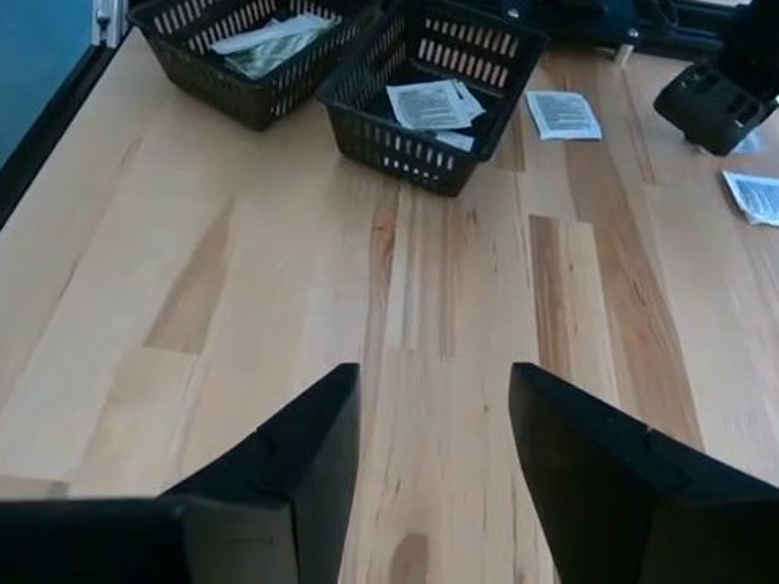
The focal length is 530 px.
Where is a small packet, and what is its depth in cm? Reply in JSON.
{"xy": [562, 111], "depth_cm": 41.7}
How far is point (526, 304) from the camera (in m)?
0.316
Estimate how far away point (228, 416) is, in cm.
25.9
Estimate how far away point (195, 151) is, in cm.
35.3
